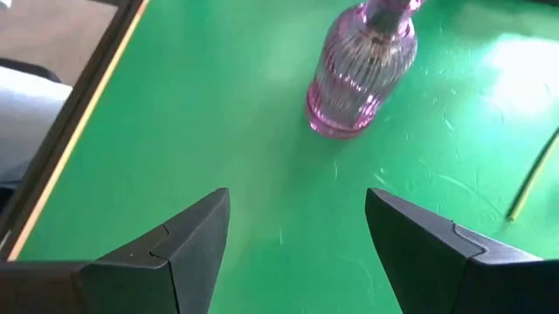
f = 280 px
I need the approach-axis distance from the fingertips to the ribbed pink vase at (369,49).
About 0.092 meters
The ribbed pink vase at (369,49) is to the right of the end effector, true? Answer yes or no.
Yes
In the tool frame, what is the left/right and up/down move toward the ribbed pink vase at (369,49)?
0.047 meters right and 0.055 meters up
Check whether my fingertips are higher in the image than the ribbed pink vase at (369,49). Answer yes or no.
No
